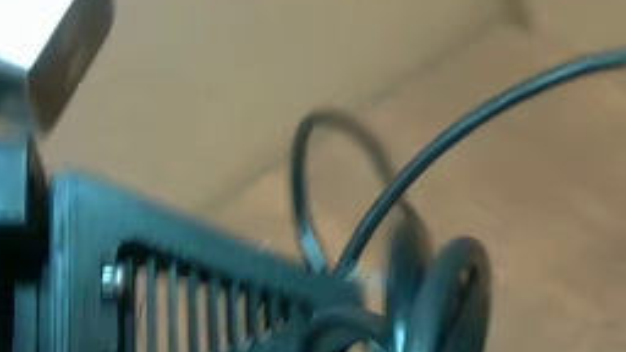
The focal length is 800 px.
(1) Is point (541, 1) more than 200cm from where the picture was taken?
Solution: No
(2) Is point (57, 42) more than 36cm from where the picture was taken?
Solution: No
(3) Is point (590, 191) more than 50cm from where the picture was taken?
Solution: Yes
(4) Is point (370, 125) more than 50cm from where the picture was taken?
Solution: Yes
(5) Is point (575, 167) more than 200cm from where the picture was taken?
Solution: No
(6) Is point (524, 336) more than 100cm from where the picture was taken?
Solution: No
